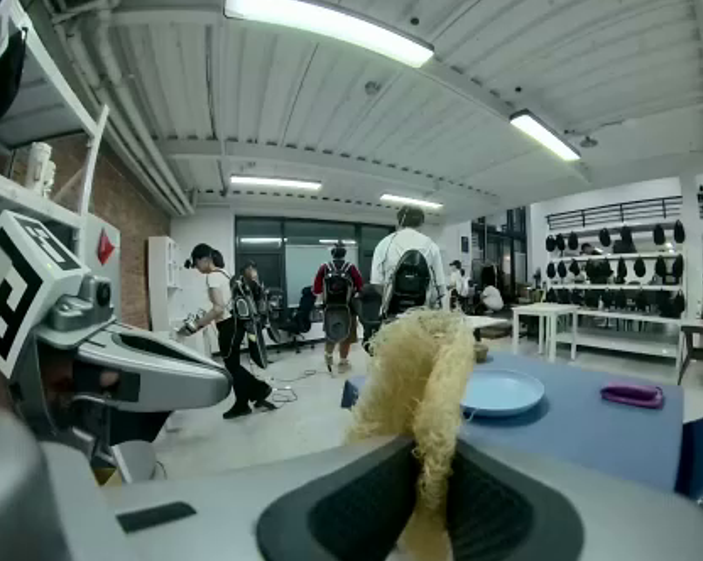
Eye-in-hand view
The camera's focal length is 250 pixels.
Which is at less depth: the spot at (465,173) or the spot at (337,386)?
spot at (337,386)
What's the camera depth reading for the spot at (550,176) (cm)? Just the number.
294
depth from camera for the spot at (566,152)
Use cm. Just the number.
190
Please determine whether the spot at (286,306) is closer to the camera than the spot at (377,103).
No
